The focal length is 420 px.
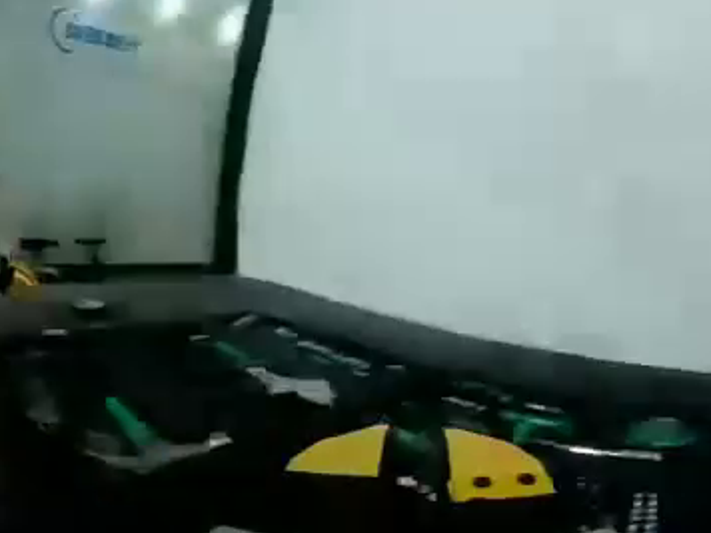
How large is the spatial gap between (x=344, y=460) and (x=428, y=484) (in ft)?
0.513

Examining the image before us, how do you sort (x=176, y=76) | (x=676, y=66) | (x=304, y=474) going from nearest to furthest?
(x=304, y=474) → (x=676, y=66) → (x=176, y=76)

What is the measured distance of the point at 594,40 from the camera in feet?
1.695

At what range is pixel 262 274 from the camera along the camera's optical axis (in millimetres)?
1057

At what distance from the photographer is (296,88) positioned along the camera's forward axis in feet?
3.139

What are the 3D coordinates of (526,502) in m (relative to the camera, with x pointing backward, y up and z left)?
(-0.071, -0.049, -0.032)

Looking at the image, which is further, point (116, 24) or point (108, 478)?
point (116, 24)

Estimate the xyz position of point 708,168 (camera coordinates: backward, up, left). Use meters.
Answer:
(-0.426, 0.131, -0.486)

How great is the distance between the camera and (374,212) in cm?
81.5

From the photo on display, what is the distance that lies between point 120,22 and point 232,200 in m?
0.564

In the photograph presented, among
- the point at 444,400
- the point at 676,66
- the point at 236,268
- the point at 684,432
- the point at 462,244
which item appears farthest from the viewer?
the point at 236,268

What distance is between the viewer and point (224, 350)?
429 mm

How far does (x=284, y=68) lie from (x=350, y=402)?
0.913m

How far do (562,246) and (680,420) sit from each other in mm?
373

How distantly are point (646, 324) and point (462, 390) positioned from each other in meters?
0.348

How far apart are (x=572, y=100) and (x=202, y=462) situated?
0.654 meters

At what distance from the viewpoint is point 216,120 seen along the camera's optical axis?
105.5cm

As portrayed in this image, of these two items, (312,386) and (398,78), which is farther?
(398,78)

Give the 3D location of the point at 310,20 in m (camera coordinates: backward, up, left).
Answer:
(-0.928, 0.607, 0.132)

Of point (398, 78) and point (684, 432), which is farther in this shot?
point (398, 78)

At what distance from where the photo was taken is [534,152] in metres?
0.603

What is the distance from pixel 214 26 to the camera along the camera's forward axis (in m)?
0.966

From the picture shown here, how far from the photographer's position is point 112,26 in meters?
0.760
